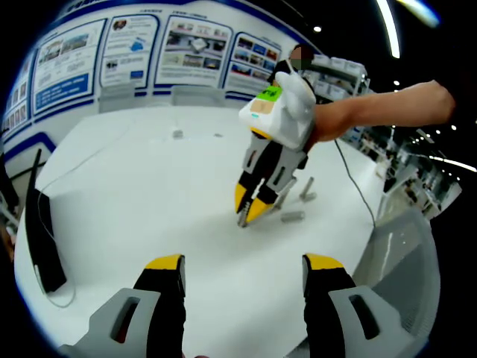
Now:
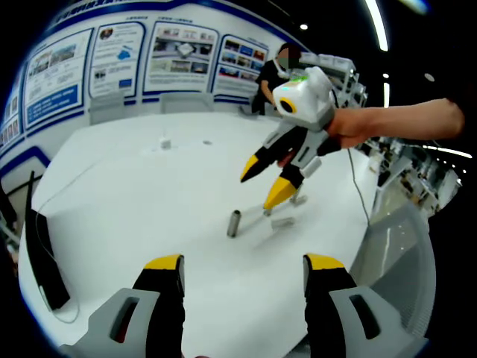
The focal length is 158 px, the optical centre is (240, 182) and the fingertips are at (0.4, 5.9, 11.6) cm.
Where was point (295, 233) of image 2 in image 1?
[302, 229]
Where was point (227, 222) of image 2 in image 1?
[231, 215]
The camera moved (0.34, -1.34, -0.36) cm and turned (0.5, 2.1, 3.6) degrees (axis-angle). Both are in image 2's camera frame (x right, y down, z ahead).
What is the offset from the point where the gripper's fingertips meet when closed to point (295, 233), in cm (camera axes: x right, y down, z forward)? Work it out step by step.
In image 1: (302, 229)
Lens distortion: small
With the camera's turn undone = (302, 229) rotated by (-0.5, -2.1, -3.6) degrees = (298, 226)
Disparity in y = 226 - 233 = -7 px, too small to triangulate
Depth ≈ 29.6 cm
Right of the camera ≈ 11.1 cm
Down from the camera ≈ 10.4 cm
From the fingertips = (right, down, depth) - fingertips = (11.1, 10.4, 29.6) - (0.4, 5.9, 11.6) = (10.7, 4.5, 18.0) cm
Is that point where the fingertips would close? no
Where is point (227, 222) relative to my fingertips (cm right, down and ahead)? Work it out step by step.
In image 1: (231, 215)
Lens distortion: small
With the camera's turn undone = (231, 215) rotated by (-0.5, -2.1, -3.6) degrees = (227, 217)
Disparity in y = 217 - 222 = -5 px, too small to triangulate
Depth ≈ 29.1 cm
Right of the camera ≈ -2.5 cm
Down from the camera ≈ 7.5 cm
From the fingertips = (right, down, depth) - fingertips = (-2.5, 7.5, 29.1) - (0.4, 5.9, 11.6) = (-2.9, 1.6, 17.5) cm
Is that point where the fingertips would close? no
